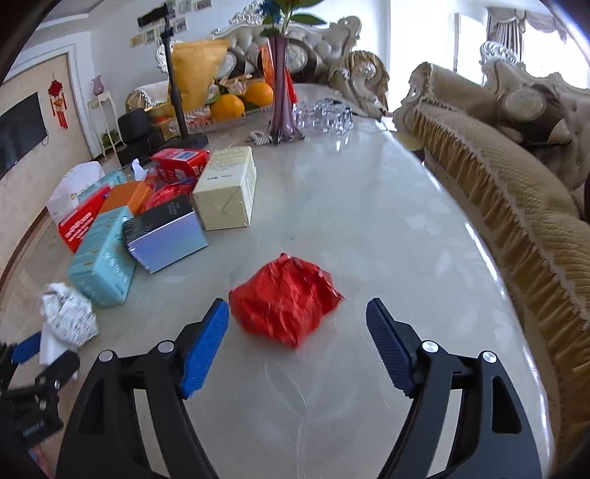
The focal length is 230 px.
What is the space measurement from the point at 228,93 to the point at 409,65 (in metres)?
2.45

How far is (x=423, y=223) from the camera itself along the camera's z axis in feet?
0.67

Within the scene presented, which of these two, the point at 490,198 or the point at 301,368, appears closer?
the point at 301,368

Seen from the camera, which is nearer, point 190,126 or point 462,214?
point 462,214

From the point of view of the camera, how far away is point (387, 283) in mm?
159

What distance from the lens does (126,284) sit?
152 mm

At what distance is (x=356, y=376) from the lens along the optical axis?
113 millimetres

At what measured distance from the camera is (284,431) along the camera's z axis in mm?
92

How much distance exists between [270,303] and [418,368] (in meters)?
0.08

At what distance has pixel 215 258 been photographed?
0.18m

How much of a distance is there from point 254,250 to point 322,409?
0.441ft

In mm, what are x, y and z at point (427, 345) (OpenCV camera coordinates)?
(48, 39, 68)

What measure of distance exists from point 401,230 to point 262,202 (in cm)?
14.5

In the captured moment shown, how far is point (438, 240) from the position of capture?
18.7 centimetres

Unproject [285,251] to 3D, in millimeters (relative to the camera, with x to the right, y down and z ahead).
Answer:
(-10, 7, 187)

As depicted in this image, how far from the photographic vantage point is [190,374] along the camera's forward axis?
0.06 metres

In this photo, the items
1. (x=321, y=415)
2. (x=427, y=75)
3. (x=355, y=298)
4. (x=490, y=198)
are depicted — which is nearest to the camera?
(x=321, y=415)

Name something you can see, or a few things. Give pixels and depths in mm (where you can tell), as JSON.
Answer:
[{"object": "beige sofa", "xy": [516, 184]}, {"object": "paper wad", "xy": [68, 316]}, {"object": "crumpled red wrapper", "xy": [285, 296], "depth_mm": 118}]
